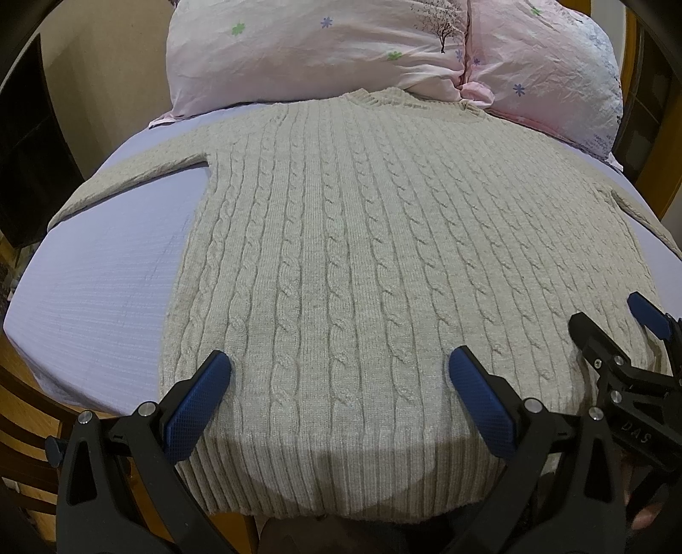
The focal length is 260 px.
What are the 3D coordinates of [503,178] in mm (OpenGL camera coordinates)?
(157, 103, -201)

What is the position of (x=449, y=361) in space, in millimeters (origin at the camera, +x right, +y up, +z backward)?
(48, -32, -103)

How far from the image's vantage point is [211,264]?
0.442ft

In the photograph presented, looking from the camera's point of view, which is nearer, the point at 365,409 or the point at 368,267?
the point at 365,409

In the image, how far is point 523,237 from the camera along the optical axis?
15.5cm

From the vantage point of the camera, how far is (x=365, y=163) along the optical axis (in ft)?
0.66

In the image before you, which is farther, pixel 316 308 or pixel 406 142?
pixel 406 142

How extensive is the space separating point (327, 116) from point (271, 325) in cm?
27.2

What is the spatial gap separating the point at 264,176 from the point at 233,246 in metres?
0.08

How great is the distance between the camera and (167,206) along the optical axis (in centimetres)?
18.2

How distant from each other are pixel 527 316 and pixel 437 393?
7.2 centimetres

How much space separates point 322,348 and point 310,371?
1.1cm

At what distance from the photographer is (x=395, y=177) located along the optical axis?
18.8 cm

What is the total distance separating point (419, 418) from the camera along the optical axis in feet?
0.30

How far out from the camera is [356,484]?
8.1 centimetres

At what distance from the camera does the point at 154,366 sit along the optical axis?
102 mm

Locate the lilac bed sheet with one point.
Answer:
(107, 277)

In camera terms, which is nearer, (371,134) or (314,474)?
(314,474)

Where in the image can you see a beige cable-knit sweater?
(341, 256)
